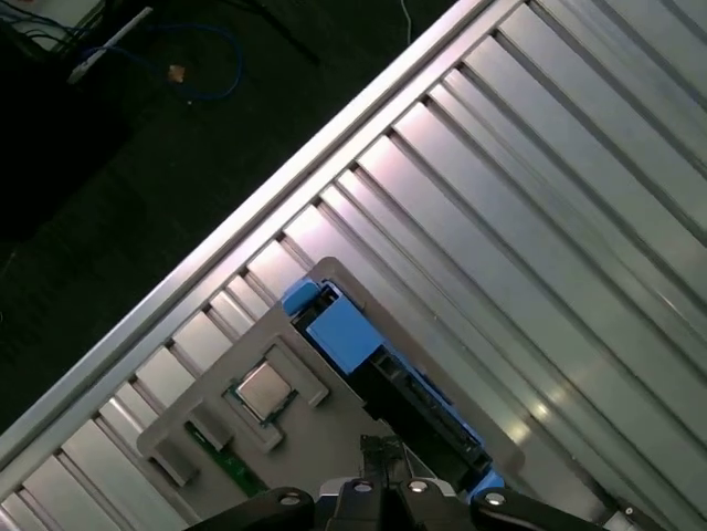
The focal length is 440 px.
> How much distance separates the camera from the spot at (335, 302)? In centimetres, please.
That's 17.9 centimetres.
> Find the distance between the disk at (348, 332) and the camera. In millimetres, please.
The disk at (348, 332) sits about 178 millimetres away.
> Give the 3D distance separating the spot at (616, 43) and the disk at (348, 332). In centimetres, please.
Just about 34.1 centimetres.
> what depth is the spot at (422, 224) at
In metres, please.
About 0.340 metres from the camera.
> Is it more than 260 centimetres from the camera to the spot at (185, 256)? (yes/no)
No.
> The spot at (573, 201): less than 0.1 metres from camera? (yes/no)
No.
